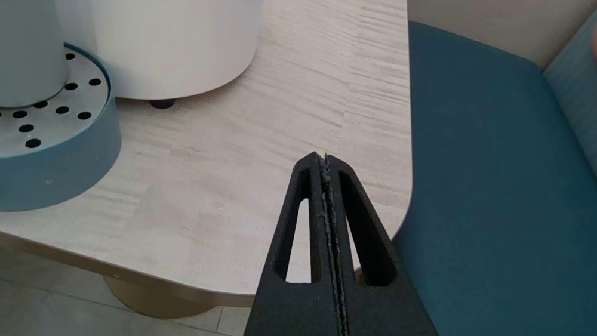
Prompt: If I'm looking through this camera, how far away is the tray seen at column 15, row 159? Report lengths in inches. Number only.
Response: 8.3

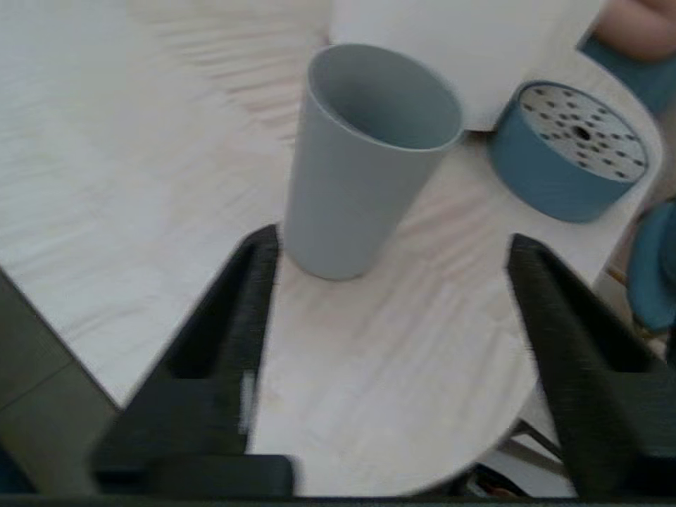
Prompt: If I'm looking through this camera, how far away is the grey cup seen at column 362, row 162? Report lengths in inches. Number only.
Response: 8.2

